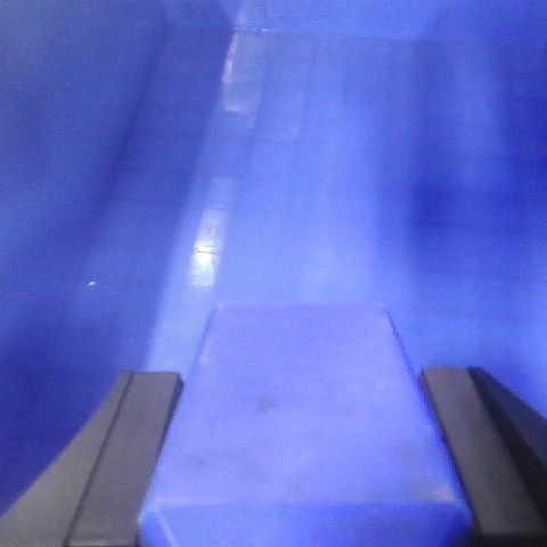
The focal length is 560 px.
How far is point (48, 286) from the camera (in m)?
0.315
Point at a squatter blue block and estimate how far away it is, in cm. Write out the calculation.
Position in the image: (304, 441)
Edge pixels: (171, 426), (435, 426)
Apparent size = 435 - 171 = 264 px
Actual size ≈ 4.0 cm
Distance = focal length * actual size / apparent size = 560 * 4.0 / 264 = 8.5 cm
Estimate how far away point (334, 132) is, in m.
0.410
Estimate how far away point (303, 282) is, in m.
0.346
